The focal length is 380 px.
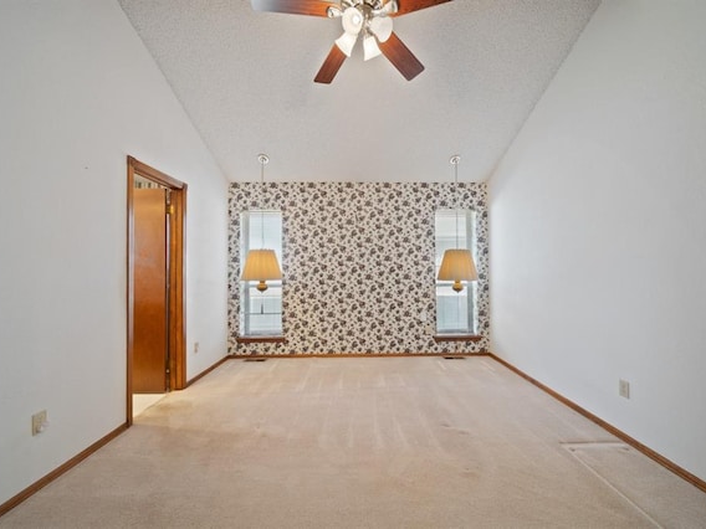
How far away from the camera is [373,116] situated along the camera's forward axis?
13.6 ft

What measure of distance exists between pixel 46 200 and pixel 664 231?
3.71 m

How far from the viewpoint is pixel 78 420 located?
2.49 m

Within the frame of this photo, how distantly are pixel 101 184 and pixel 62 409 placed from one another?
4.91ft

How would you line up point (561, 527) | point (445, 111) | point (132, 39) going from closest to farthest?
point (561, 527) < point (132, 39) < point (445, 111)

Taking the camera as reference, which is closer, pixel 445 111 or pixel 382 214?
pixel 445 111

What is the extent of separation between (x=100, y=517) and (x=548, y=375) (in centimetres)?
365

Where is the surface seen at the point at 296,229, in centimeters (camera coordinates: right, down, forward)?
(-78, -49, 535)

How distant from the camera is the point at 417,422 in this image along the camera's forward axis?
2.99 meters

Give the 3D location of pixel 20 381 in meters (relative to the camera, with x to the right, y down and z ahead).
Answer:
(-1.75, 0.62, 2.06)

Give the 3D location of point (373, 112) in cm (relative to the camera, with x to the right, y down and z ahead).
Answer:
(22, -163, 410)

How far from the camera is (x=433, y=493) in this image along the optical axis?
2.03 meters

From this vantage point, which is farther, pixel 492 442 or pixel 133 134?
pixel 133 134

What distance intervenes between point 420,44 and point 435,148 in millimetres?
1485

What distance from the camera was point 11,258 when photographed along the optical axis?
2013 millimetres

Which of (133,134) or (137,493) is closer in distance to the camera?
(137,493)

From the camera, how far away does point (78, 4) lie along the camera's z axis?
8.29ft

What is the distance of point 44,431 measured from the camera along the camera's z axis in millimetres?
2200

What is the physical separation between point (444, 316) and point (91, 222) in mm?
4312

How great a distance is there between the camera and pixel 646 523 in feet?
5.83

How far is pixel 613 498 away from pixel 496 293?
3308 mm

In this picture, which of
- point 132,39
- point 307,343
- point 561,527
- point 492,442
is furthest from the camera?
point 307,343

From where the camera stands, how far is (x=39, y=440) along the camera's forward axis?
7.11ft
